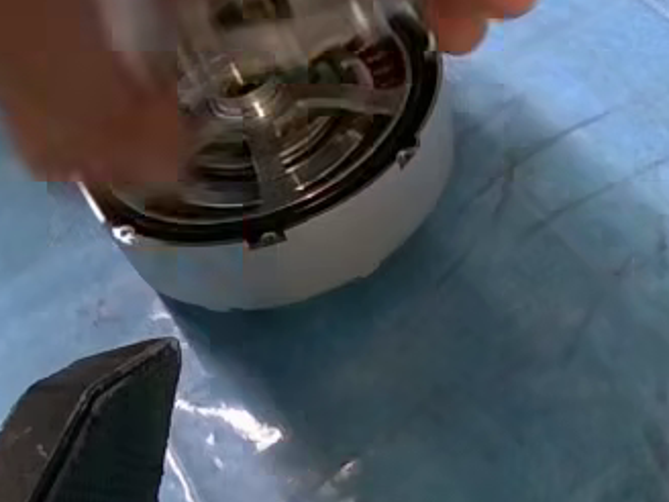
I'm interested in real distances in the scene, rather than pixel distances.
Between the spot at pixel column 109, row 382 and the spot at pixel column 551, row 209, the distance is 13 centimetres.
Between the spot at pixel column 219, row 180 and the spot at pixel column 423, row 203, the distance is 4 centimetres.
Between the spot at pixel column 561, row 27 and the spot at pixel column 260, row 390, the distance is 13 centimetres.
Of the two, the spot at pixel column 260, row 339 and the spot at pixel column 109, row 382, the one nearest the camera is the spot at pixel column 109, row 382.
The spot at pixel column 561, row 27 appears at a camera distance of 23 centimetres.
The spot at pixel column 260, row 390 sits 18 centimetres from the camera.
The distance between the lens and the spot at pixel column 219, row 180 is 17 centimetres.
